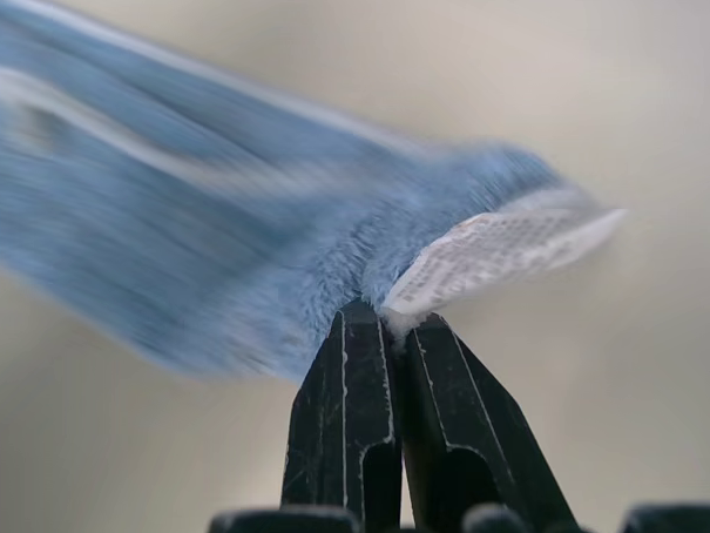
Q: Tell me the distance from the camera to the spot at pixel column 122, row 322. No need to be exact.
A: 14cm
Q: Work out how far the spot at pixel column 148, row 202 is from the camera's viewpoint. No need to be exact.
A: 16cm
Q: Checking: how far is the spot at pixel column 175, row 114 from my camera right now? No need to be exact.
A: 17cm
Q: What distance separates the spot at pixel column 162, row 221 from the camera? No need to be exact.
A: 15cm
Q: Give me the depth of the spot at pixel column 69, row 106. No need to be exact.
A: 17cm
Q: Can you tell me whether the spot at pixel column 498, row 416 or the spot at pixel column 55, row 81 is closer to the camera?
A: The spot at pixel column 498, row 416
